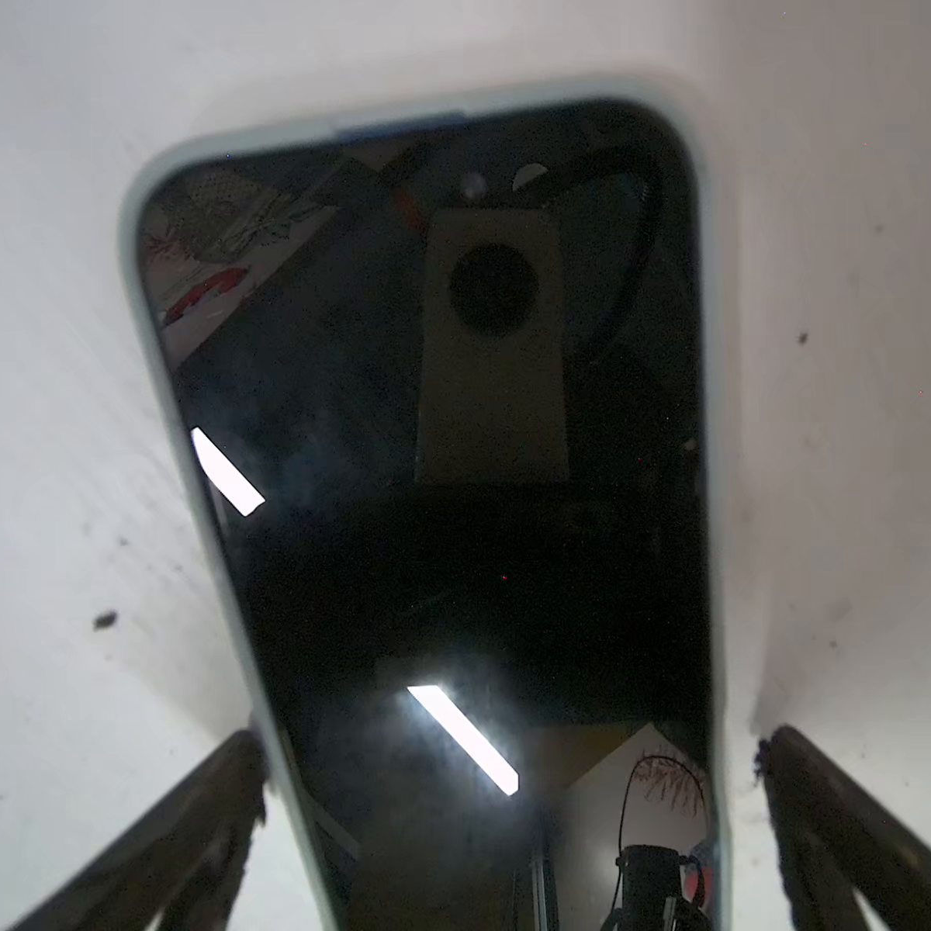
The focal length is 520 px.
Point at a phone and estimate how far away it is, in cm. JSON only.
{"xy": [417, 288], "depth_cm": 7.7}
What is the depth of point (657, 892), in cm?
10.8
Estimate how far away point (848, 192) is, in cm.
7.6
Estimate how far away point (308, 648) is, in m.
0.091
